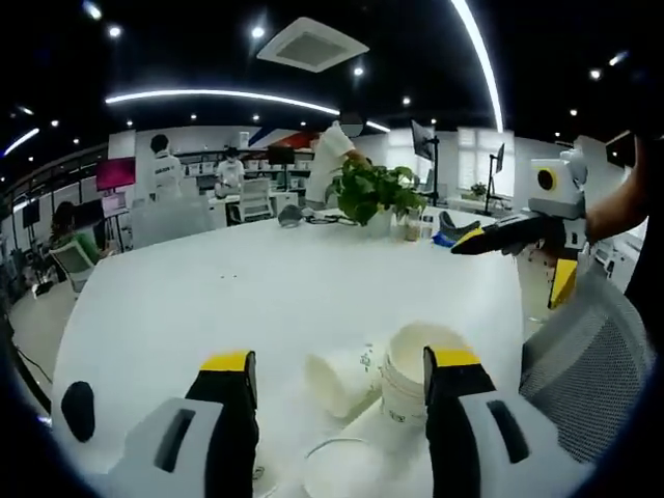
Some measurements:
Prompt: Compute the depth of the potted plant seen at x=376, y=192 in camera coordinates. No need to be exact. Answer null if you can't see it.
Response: Approx. 76 cm.

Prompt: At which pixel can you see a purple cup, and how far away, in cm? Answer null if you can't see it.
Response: null

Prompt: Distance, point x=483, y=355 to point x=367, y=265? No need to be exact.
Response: Approx. 39 cm.

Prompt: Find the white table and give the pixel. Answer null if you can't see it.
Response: x=270, y=291

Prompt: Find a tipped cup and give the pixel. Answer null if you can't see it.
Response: x=339, y=382

